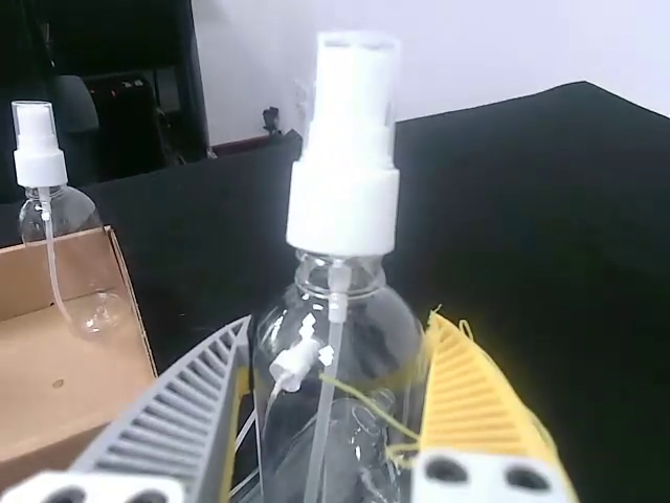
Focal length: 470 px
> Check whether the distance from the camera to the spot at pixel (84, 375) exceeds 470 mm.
no
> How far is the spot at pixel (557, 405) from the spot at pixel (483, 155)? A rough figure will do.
395 mm or so.
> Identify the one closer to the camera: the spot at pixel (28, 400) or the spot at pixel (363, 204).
That would be the spot at pixel (363, 204).
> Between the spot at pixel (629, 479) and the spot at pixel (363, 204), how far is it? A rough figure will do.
Around 268 mm.
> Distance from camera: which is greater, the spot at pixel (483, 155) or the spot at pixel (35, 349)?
The spot at pixel (483, 155) lies farther out.
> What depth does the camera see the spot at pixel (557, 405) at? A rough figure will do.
The depth is 307 mm.
